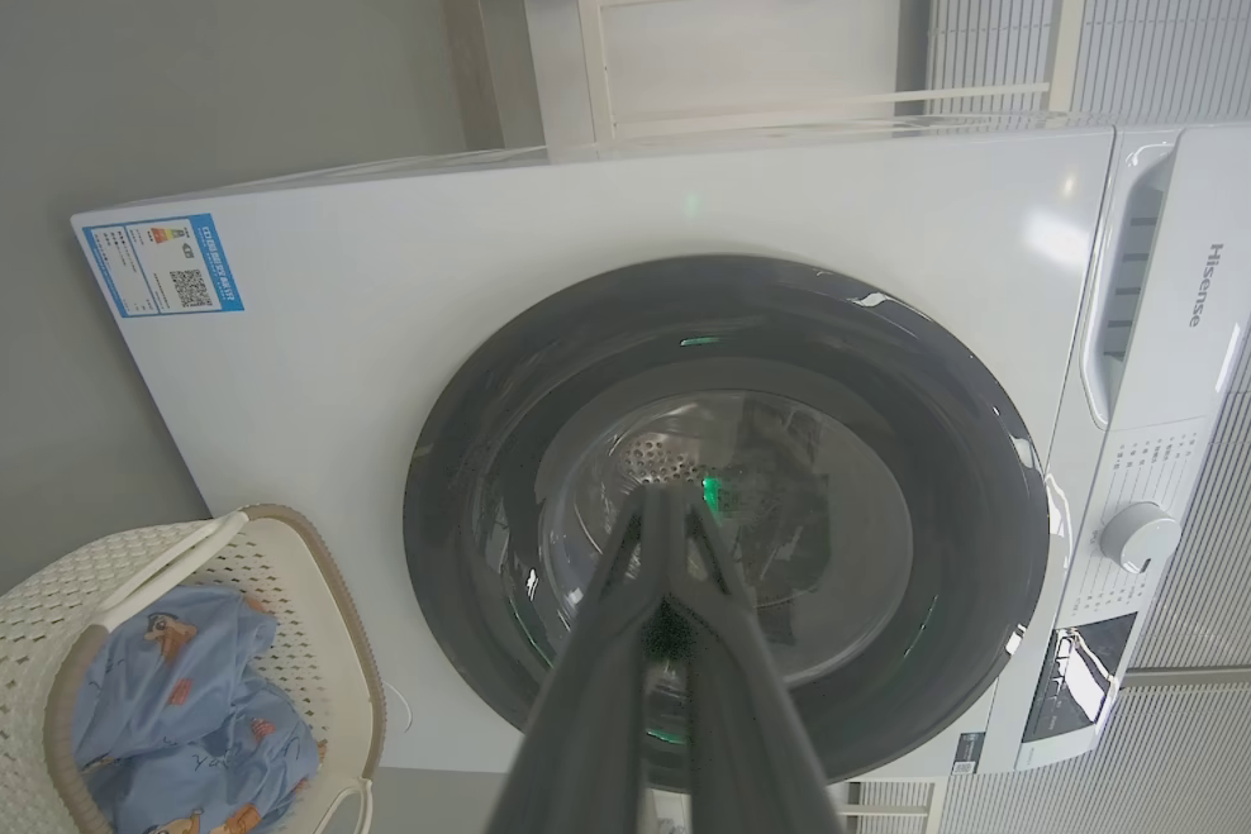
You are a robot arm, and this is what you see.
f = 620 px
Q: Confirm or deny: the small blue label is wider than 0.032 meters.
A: yes
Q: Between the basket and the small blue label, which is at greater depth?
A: the small blue label
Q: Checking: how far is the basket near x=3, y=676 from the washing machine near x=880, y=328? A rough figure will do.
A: 0.53 meters
